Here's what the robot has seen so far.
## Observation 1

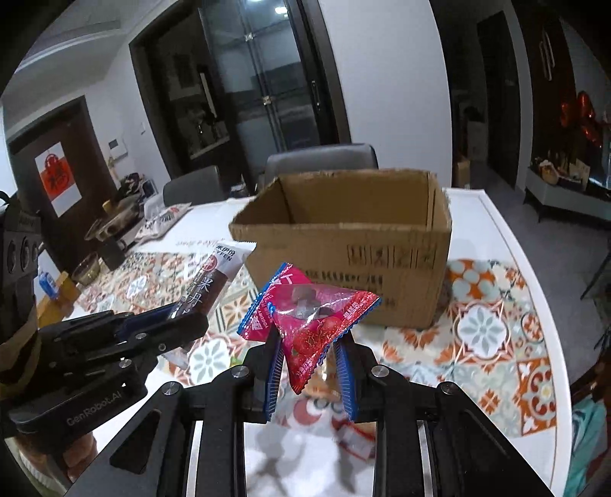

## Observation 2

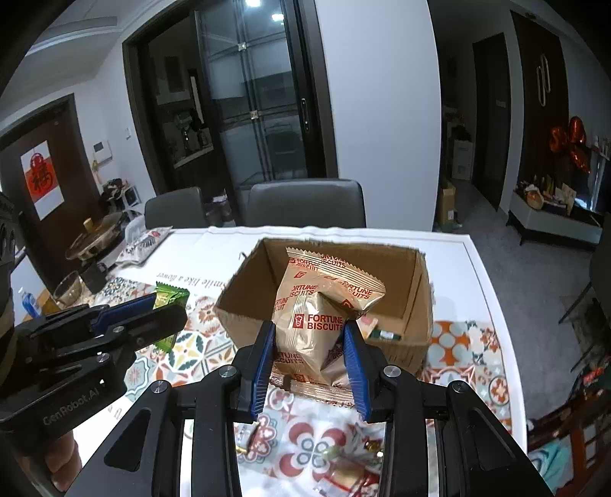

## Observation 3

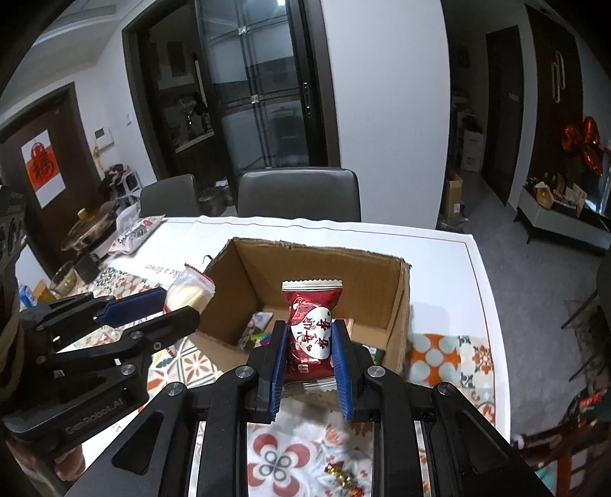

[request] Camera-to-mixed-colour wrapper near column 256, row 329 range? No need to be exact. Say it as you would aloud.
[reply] Thirty-five centimetres.
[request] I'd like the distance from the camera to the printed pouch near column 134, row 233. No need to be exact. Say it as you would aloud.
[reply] Sixty-three centimetres.
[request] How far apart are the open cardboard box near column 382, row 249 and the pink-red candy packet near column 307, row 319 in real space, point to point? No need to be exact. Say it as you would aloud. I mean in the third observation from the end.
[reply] Twelve centimetres.
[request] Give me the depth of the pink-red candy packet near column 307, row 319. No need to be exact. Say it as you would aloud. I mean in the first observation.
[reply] Ten centimetres.
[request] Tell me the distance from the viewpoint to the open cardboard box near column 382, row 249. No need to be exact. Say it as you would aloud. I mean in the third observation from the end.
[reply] Twenty centimetres.
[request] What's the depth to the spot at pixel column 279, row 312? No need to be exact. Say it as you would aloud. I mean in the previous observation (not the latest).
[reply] Eleven centimetres.
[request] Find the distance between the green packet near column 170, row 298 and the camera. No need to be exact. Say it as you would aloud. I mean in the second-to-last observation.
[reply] Thirteen centimetres.
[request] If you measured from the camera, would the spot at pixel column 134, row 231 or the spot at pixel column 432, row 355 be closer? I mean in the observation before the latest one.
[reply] The spot at pixel column 432, row 355.
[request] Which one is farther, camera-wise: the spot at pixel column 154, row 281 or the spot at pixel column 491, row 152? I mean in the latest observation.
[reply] The spot at pixel column 491, row 152.
